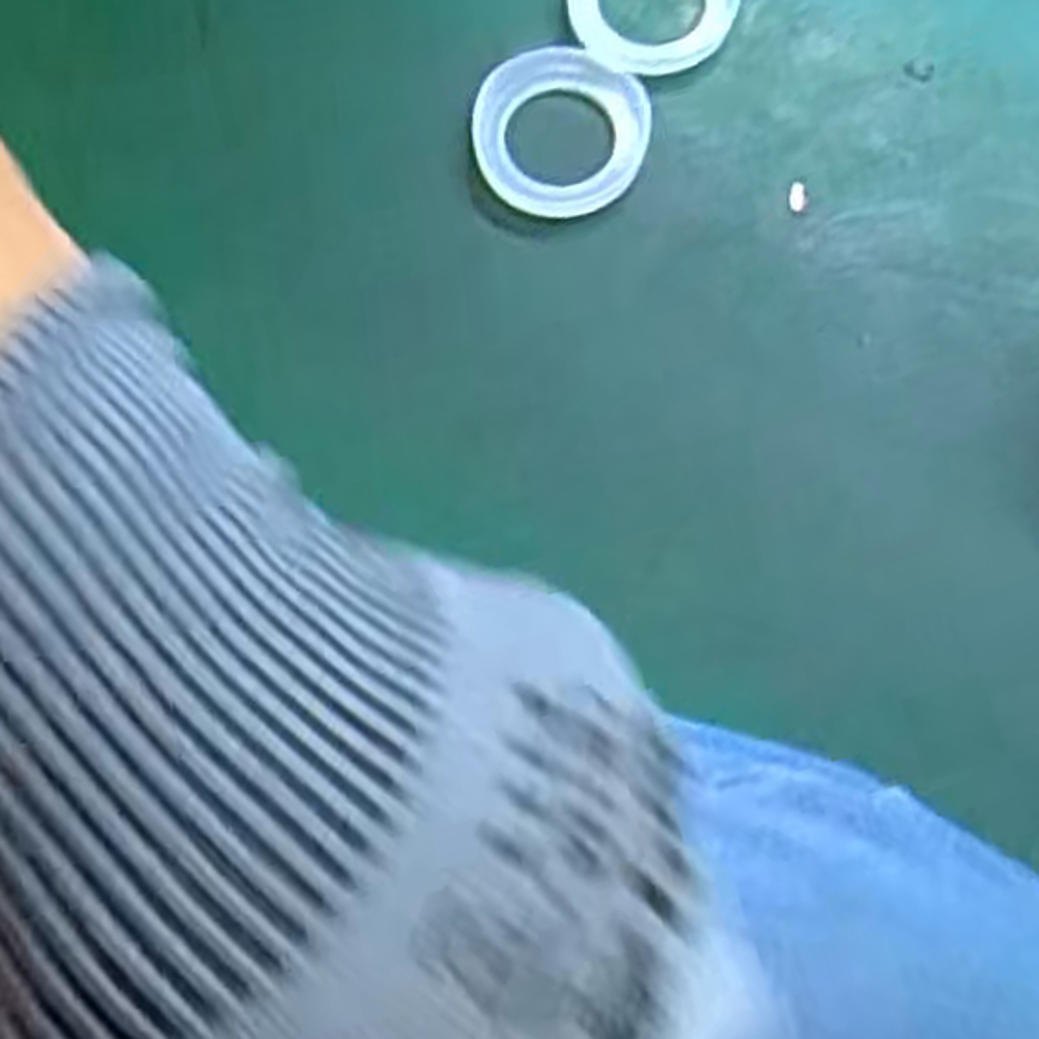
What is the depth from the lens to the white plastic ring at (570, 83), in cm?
48.1
